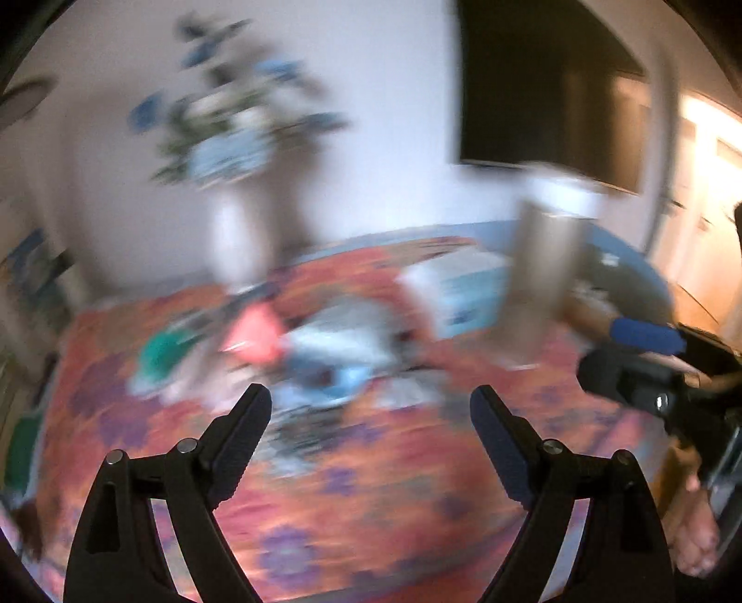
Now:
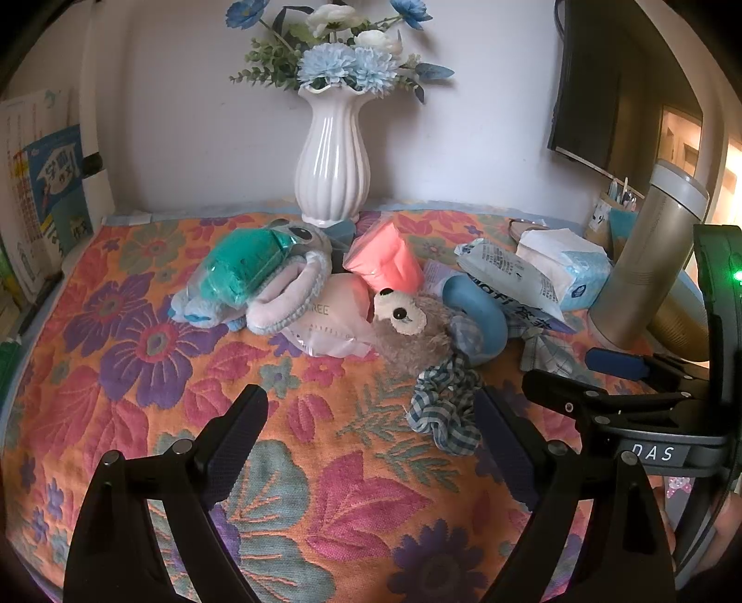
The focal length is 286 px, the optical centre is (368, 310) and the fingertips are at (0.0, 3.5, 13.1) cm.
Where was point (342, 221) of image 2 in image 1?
[257, 284]
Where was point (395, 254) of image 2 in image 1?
[259, 330]
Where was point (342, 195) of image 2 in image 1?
[253, 262]
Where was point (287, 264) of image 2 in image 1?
[192, 348]
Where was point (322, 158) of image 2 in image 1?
[231, 233]
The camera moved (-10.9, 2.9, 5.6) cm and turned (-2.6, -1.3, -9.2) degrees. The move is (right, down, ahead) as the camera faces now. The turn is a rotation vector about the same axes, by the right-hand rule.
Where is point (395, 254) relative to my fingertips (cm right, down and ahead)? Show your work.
Match in image 1: (259, 330)
Lens distortion: small
Corrected for the turn = (259, 330) rotated by (2.6, 1.3, 9.2) degrees = (266, 300)
Shift in x = 266 - 395 = -129 px
Pixels from centre = 266 - 368 = -102 px
Depth = (focal length * move right - pixels from centre * move ahead) / shift = (286 * (-10.9) - (-102) * 5.6) / (-129) = (-3117.4 - (-571.2)) / (-129) = -2546.2 / (-129) = 19.7 cm
Right of the camera = (x - centre x) * depth / focal length = (395 - 368) * 19.7 / 286 = 1.9 cm
Down from the camera = (y - centre y) * depth / focal length = (254 - 310) * 19.7 / 286 = -3.9 cm
From the fingertips = (right, down, depth) - fingertips = (1.9, -3.9, 19.7) - (0.0, 3.5, 13.1) = (1.9, -7.4, 6.6) cm
Between the fingers? no
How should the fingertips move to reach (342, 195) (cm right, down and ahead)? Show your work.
Match in image 1: (253, 262)
Lens distortion: too large to triangulate
Depth ~ 30.1 cm
Right of the camera ~ -2.9 cm
Down from the camera ~ -12.8 cm
From the fingertips = (right, down, depth) - fingertips = (-2.9, -12.8, 30.1) - (0.0, 3.5, 13.1) = (-2.9, -16.3, 17.0) cm
Between the fingers? no
